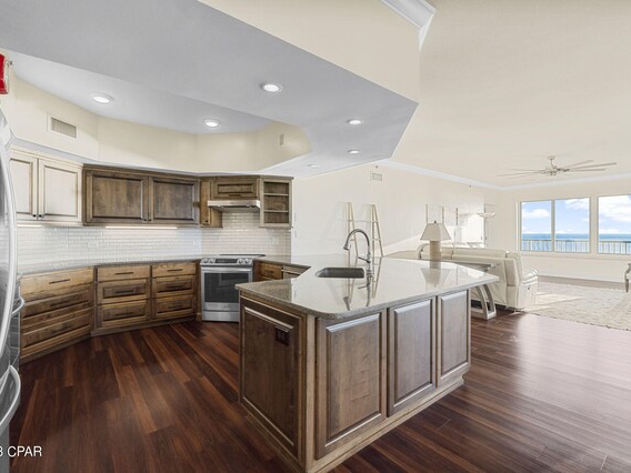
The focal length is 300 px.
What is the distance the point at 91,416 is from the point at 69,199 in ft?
8.82

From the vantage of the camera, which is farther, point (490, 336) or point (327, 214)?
point (327, 214)

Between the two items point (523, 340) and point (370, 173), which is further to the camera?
point (370, 173)

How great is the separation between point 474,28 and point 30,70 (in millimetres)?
3717

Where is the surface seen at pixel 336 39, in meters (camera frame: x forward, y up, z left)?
(1.60, 1.05, -0.11)

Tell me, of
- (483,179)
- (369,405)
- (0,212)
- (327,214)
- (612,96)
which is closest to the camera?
(0,212)

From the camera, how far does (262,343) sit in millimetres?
1916

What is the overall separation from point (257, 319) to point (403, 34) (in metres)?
2.06

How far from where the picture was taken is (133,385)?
2555 millimetres

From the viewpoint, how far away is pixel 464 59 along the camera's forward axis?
2.49m

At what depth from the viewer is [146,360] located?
308cm

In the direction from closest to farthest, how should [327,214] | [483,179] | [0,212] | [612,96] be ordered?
[0,212] < [612,96] < [327,214] < [483,179]

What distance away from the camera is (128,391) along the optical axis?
2467 mm

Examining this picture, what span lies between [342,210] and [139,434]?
14.4ft

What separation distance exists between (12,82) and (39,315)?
7.38 feet

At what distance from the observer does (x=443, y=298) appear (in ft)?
7.50

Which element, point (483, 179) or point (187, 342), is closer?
point (187, 342)

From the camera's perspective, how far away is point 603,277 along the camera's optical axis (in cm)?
769

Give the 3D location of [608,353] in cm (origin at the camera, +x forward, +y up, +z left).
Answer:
(315, -123, -308)

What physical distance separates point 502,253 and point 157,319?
17.0ft

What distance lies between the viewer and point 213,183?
4637mm

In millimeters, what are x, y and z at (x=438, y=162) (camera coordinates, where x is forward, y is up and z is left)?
(6393, 1570, -2611)

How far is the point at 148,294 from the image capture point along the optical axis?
4.11 m
